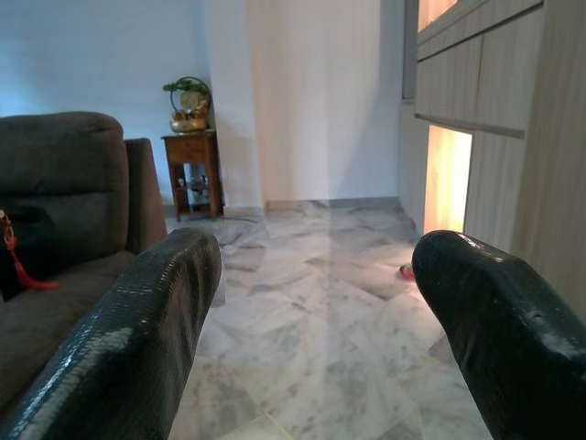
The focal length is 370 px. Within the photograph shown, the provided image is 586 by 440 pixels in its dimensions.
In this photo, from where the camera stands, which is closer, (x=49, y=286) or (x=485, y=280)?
(x=485, y=280)

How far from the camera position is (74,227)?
2.932 feet

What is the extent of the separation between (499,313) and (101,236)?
1003 millimetres

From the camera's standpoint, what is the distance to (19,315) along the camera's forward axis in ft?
2.62

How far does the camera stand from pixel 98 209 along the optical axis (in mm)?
923

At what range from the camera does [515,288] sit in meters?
0.07

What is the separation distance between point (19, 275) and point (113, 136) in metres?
0.38

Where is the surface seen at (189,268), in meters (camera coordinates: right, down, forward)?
(-0.022, 0.010, 0.077)

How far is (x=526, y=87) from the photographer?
0.94m

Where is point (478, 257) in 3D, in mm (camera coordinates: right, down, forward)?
(40, 9, 81)

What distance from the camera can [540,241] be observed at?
3.383 feet

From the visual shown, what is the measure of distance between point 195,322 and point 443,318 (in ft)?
0.21

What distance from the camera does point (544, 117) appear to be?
3.073 feet

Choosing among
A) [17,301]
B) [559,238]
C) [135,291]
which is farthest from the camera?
[559,238]

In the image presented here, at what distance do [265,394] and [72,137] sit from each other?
35.36 inches

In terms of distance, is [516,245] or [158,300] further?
[516,245]

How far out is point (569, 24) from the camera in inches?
34.45
